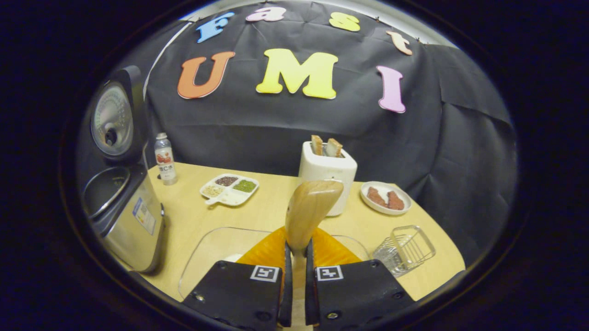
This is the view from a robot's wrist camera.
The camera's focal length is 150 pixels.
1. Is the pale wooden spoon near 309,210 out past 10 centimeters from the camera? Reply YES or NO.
NO.
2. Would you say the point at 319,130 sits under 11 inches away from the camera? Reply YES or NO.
NO.
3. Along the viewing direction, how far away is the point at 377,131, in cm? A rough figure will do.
Around 63 centimeters.
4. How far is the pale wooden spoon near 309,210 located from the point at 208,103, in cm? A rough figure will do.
I'd say 71 centimeters.
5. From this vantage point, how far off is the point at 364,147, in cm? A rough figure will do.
66 centimeters.
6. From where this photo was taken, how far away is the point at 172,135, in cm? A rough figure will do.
About 55 centimeters from the camera.
